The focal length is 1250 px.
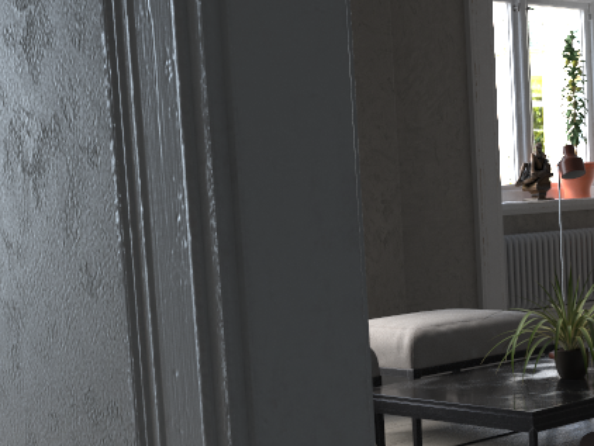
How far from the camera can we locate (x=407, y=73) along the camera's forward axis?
616cm

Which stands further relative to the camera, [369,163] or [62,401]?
[369,163]

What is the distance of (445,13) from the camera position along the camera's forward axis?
6.33 m

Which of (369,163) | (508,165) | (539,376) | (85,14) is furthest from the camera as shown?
(508,165)

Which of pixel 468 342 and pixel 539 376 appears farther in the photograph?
pixel 468 342

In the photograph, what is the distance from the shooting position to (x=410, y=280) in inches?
242

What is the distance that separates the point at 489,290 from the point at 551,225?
2.96 ft

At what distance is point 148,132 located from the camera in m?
1.45

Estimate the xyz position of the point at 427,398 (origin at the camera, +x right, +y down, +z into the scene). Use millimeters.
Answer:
(430, 582, 4077)

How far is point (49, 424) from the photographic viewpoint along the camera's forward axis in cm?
174

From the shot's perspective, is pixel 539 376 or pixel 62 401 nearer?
pixel 62 401

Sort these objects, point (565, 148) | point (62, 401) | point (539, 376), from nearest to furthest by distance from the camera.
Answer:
1. point (62, 401)
2. point (539, 376)
3. point (565, 148)

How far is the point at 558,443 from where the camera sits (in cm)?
462

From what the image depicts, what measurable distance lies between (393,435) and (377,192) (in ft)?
4.10

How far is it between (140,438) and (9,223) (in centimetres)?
44

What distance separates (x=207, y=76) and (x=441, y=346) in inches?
137

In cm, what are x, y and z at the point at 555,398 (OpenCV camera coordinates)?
(82, 56, 391)

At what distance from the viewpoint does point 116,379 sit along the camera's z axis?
5.21ft

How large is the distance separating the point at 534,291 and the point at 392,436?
2186mm

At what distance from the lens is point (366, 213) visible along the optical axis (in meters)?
5.70

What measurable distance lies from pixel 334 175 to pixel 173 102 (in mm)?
198

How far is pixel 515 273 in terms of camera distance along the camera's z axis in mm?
6799

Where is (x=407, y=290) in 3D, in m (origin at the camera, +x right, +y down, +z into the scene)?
(0.55, 0.33, 6.12)
